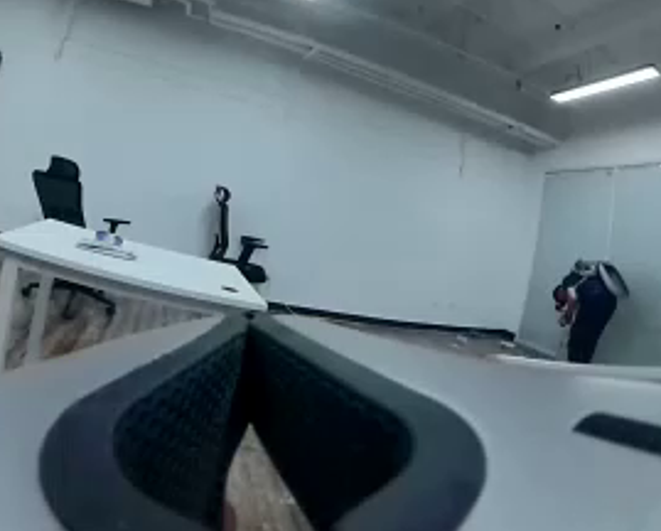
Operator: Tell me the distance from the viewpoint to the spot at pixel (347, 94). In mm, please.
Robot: Looks like 3980 mm.
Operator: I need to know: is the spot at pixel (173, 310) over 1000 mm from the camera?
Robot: Yes
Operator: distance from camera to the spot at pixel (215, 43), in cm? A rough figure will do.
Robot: Close to 330 cm.
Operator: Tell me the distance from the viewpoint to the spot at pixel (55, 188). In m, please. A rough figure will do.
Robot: Its depth is about 2.28 m.
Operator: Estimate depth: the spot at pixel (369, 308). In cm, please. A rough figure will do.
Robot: It's roughly 454 cm from the lens.
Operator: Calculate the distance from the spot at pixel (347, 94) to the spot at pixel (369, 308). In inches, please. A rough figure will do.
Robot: 98 in
